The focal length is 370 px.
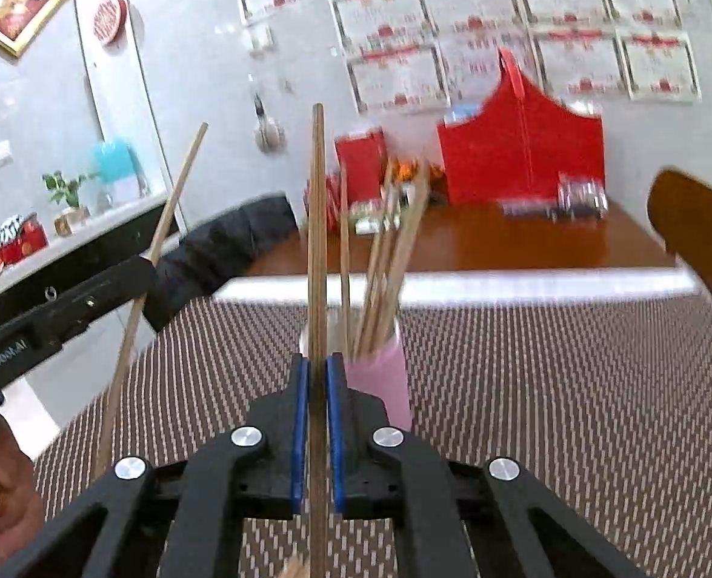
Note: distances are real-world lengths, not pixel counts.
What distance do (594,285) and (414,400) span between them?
1.037 ft

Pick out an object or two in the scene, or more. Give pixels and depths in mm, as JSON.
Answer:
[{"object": "woven mat", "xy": [588, 413], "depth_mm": 284}, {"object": "single chopstick", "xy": [316, 237], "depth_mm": 148}, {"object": "red bag", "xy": [521, 146], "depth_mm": 747}]

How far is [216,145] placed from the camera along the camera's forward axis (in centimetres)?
121.3

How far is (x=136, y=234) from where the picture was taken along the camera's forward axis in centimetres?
121.2

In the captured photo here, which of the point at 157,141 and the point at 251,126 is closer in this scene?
the point at 251,126

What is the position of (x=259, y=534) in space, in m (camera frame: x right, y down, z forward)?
(-0.072, 0.199, 0.247)

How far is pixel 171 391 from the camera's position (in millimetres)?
428

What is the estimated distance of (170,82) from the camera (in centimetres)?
113.1

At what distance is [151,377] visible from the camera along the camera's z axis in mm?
458

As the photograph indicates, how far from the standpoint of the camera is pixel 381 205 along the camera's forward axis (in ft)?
3.066

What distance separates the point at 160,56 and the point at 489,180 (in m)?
1.255

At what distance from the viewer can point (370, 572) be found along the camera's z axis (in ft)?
0.685

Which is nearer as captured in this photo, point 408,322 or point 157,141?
point 408,322

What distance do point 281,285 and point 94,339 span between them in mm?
857

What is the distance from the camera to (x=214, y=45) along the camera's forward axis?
1016 millimetres

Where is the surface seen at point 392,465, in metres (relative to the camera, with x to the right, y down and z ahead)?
(0.009, 0.038, 0.074)

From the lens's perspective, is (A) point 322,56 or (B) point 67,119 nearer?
(A) point 322,56

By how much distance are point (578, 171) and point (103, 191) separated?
163.9cm
